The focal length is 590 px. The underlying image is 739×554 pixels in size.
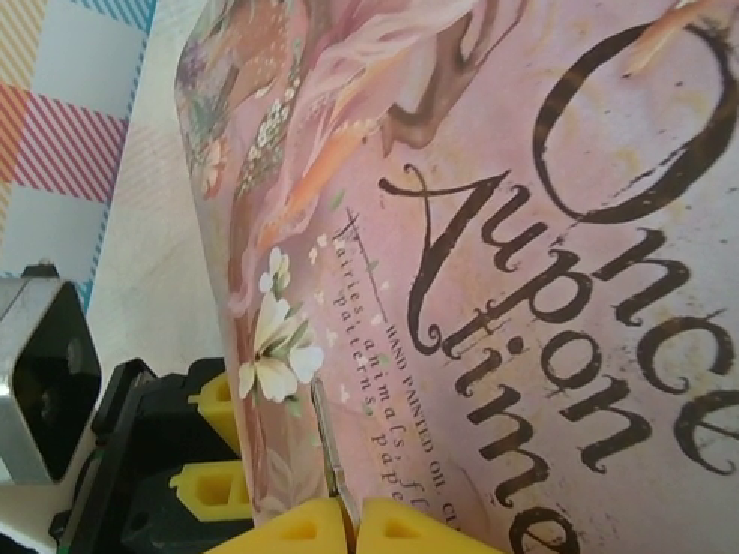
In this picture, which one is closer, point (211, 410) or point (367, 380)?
point (367, 380)

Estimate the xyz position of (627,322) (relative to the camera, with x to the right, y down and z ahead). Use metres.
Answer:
(0.035, 0.006, 0.082)

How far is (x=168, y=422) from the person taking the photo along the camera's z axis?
0.192 metres

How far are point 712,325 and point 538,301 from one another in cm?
2.4

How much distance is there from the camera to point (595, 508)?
0.264 ft

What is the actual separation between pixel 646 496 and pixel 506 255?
0.040 m

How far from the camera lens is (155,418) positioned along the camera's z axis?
7.55 inches

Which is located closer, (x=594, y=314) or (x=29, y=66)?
(x=594, y=314)

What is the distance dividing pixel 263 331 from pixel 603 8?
0.095 metres

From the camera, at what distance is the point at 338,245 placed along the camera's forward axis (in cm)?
12.5

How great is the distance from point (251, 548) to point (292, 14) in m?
0.131

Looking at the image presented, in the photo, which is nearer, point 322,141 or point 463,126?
point 463,126

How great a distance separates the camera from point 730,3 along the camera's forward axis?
8.0 cm

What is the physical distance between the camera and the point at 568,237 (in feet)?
0.292

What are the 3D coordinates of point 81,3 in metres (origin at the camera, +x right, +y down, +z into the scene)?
(-0.266, -0.252, 0.544)

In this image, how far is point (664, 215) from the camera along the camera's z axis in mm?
80

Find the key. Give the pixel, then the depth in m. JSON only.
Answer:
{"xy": [328, 442], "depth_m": 0.119}

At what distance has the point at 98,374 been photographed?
0.174 meters
